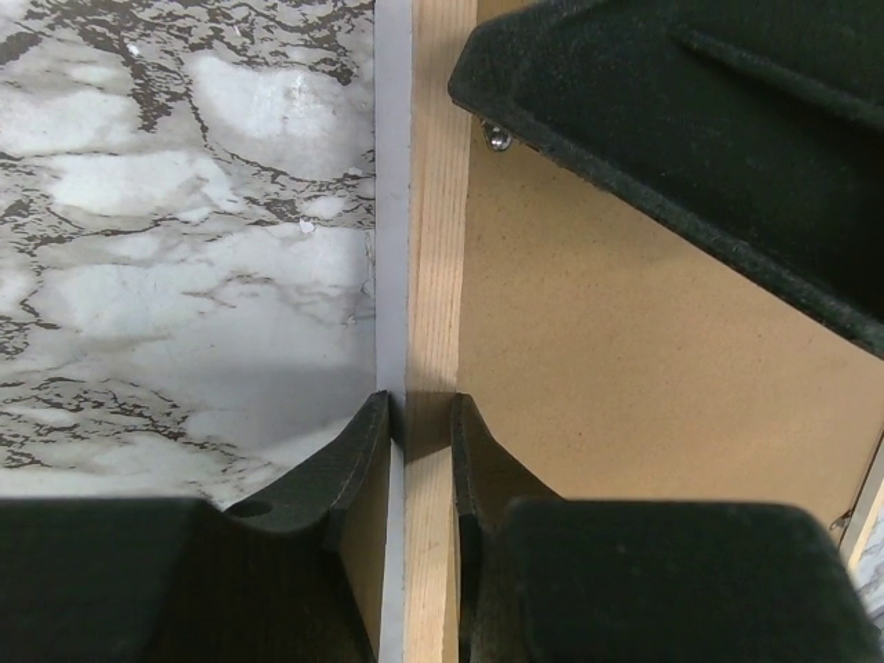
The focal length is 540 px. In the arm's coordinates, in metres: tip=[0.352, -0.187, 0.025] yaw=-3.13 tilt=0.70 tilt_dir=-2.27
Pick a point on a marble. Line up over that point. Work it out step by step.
Marble: pixel (188, 141)
Where the gripper would land: (422, 406)
Error right in the image: about -0.048 m
Error up in the image: about 0.070 m
Image right, in the arm's axes = (cos(yaw), sin(yaw)) = (cos(-3.13), sin(-3.13)) = (-1.000, -0.012)
Image up, in the arm's axes = (-sin(yaw), cos(yaw)) = (0.012, -1.000)
Move = error right * image right + error up * image up = -0.048 * (-1.000, -0.012) + 0.070 * (0.012, -1.000) = (0.049, -0.069) m
New position = tip + move = (0.352, -0.187) + (0.049, -0.069) = (0.401, -0.256) m
Length of the move = sqrt(0.049^2 + (-0.069)^2) = 0.085 m
Lined up already (within 0.02 m)? 0.085 >= 0.02, so no
